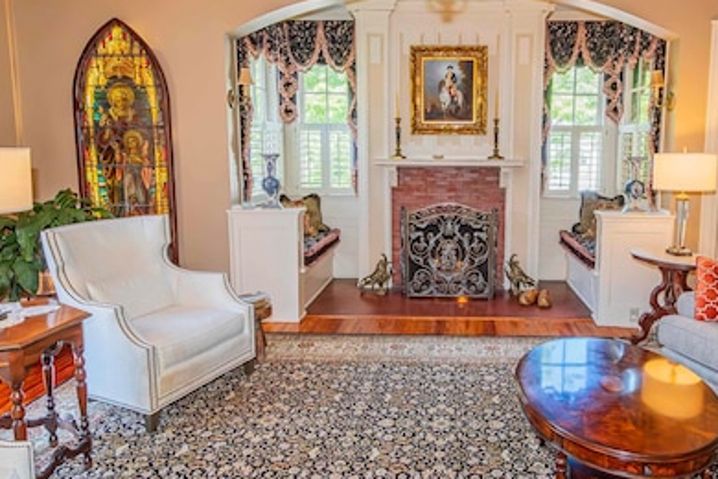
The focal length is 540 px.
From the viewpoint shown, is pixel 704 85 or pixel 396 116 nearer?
pixel 704 85

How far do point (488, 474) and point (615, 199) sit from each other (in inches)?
150

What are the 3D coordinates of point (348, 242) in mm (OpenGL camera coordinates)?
(-76, -18, -6144)

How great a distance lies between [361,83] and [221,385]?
3233mm

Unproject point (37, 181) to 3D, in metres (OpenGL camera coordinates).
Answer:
(-2.42, 0.47, -4.58)

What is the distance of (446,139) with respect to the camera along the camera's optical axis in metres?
5.37

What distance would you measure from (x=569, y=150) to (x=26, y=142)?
490cm

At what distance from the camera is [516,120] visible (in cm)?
519

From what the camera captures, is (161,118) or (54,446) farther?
(161,118)

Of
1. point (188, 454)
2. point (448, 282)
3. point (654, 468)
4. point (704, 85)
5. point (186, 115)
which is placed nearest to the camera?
point (654, 468)

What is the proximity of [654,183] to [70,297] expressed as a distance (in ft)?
11.8

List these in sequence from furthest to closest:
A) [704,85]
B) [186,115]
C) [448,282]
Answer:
[448,282], [186,115], [704,85]

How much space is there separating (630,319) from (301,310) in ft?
8.78

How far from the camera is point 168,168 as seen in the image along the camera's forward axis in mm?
4455

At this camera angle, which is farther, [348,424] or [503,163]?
[503,163]

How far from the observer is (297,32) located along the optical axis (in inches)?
217

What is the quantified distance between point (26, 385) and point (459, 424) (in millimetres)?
2597

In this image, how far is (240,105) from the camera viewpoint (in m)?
4.70

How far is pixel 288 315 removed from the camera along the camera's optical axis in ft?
15.0

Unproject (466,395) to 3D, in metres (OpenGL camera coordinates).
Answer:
(0.63, -0.89, -3.09)

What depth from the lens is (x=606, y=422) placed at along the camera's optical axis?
6.01 feet

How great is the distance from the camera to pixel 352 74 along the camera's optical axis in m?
5.47

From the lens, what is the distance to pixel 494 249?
5.15 meters
